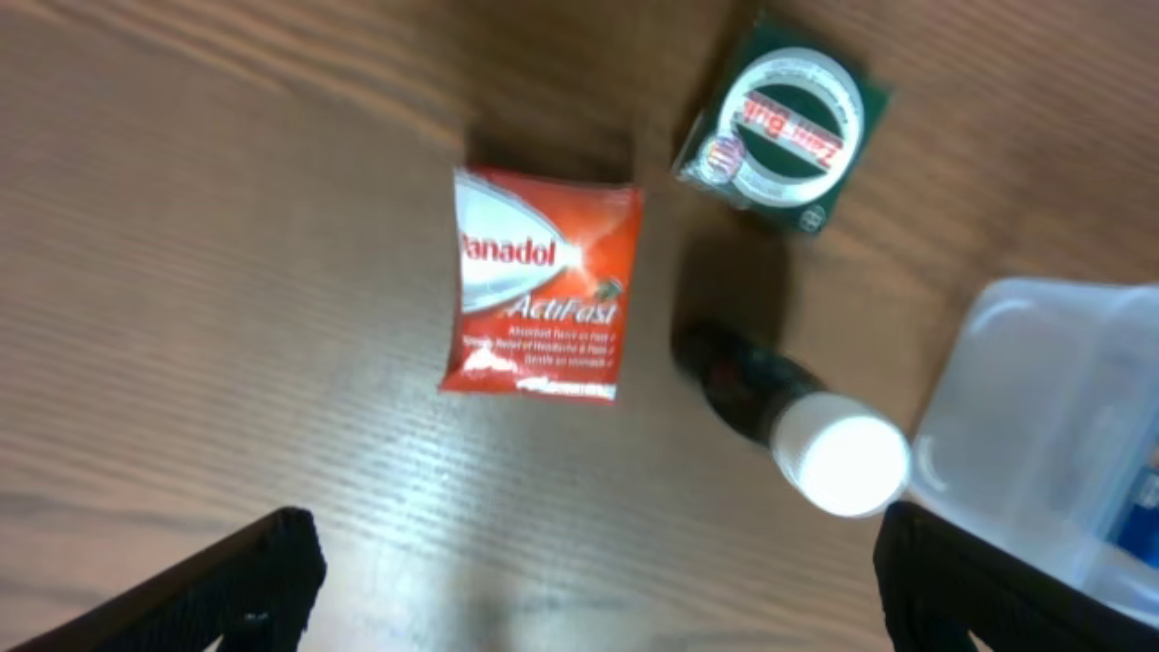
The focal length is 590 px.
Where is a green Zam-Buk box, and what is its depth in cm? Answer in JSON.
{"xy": [786, 120], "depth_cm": 22.3}
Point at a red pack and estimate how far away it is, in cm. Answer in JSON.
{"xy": [549, 232], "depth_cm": 21.2}
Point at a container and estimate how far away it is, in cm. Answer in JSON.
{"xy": [1036, 473], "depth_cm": 21.1}
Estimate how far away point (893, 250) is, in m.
0.266
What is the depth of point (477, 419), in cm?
26.0
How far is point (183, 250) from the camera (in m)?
0.234
